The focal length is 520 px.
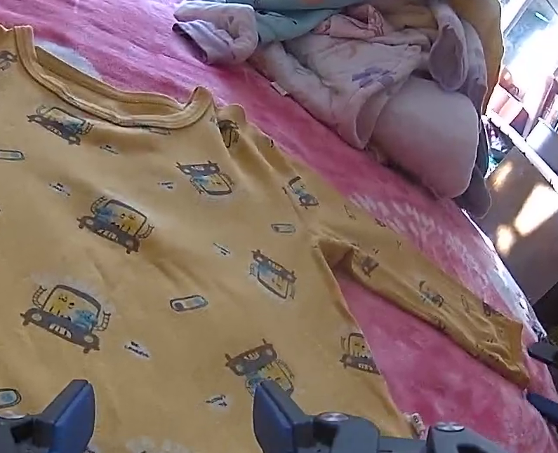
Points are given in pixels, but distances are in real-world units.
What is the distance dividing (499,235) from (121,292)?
4.213 feet

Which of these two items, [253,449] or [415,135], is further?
[415,135]

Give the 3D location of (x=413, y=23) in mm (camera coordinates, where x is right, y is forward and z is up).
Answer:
(186, 645, 268)

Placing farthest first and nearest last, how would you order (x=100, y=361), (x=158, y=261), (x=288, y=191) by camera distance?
1. (x=288, y=191)
2. (x=158, y=261)
3. (x=100, y=361)

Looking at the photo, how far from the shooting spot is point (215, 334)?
22.5cm

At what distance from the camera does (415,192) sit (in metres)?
0.60

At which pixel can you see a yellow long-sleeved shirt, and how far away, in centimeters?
(61, 242), 20.9 centimeters

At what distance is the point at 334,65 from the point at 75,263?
0.47m

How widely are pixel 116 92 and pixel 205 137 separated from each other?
0.219ft

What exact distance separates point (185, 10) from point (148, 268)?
17.72 inches

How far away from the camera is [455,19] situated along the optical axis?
58.9 centimetres

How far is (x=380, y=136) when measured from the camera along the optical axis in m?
0.60

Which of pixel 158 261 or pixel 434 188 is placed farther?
pixel 434 188

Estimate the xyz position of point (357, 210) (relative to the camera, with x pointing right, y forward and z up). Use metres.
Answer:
(0.066, 0.433, 0.014)

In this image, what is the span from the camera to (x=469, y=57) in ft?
2.03

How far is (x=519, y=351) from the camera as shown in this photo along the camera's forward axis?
436mm

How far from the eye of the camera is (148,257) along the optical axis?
237 millimetres

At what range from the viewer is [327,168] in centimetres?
47.6
